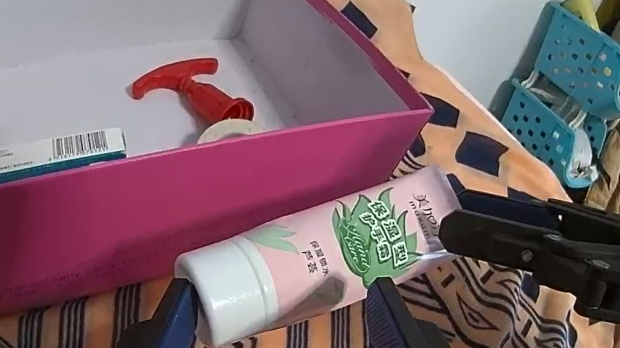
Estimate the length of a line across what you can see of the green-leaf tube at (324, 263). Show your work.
Actual size ~ 3.7 cm
Edge pixels: (306, 209), (340, 308)
Size in the image = sqrt((340 - 306)**2 + (308 - 209)**2) = 105 px
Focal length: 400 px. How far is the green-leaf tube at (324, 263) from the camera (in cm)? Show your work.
Distance = focal length * actual size / size in the image = 400 * 3.7 / 105 = 14.1 cm
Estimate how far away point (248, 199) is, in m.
0.195
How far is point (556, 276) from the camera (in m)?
0.119
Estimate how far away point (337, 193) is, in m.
0.241
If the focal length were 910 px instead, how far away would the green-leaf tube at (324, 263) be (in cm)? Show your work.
Distance = focal length * actual size / size in the image = 910 * 3.7 / 105 = 32.1 cm
